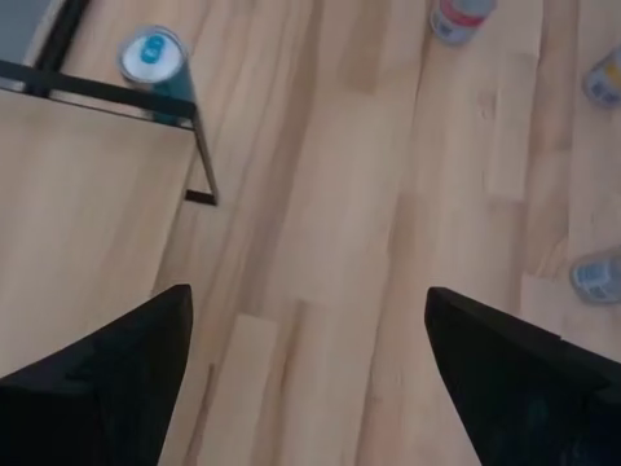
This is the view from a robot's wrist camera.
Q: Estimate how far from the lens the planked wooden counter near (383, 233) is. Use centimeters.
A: 43.7
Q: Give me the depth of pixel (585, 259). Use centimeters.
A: 44.2
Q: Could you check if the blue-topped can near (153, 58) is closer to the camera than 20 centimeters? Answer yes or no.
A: No.
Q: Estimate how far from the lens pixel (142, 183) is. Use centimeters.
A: 26.8
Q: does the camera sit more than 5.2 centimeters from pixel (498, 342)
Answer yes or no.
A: Yes.
